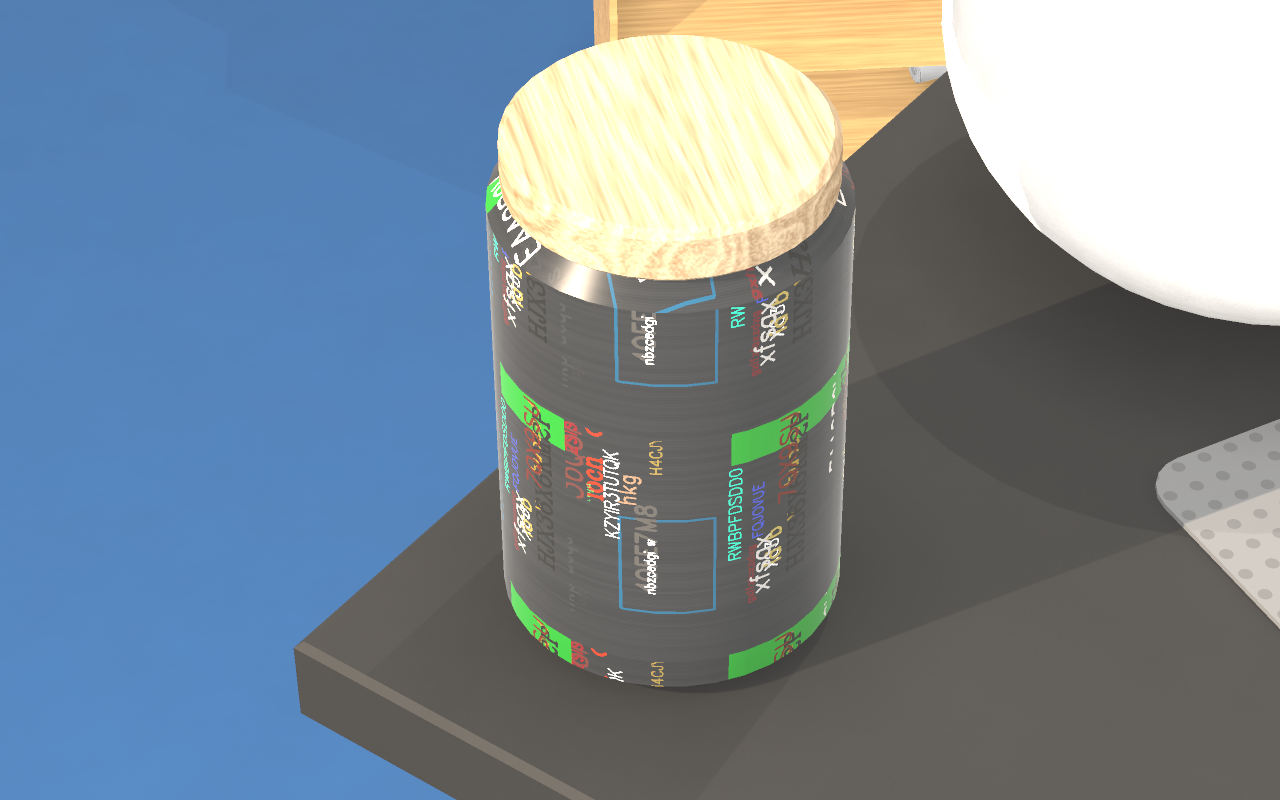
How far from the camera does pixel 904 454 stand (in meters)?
0.893

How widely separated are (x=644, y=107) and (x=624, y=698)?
15.7 cm

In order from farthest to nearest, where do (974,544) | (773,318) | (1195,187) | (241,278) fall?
(241,278), (1195,187), (974,544), (773,318)

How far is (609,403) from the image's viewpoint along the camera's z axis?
76.0 centimetres

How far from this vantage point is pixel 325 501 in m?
2.090

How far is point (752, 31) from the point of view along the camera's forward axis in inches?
87.44

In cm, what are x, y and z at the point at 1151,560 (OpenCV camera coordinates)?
(13.6, 4.3, 86.0)

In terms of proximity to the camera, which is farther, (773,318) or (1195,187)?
(1195,187)

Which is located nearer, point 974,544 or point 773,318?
point 773,318

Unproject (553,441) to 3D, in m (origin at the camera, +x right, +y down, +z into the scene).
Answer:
(-0.021, 0.010, 0.778)

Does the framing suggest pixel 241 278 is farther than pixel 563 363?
Yes

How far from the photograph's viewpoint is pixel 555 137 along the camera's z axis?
756mm

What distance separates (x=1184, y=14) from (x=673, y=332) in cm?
33.0

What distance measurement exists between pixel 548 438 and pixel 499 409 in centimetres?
2.6

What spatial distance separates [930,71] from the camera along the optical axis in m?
2.416

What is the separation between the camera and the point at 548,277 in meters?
0.747

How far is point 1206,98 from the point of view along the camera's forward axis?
1006 millimetres

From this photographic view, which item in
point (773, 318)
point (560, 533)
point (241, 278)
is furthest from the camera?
point (241, 278)

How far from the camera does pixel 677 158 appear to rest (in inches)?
29.51

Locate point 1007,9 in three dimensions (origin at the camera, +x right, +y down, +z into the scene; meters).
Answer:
(0.111, -0.118, 0.979)

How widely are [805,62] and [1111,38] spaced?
1.196 m

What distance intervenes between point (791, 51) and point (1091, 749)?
1.431 metres

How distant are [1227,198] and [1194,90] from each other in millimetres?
49
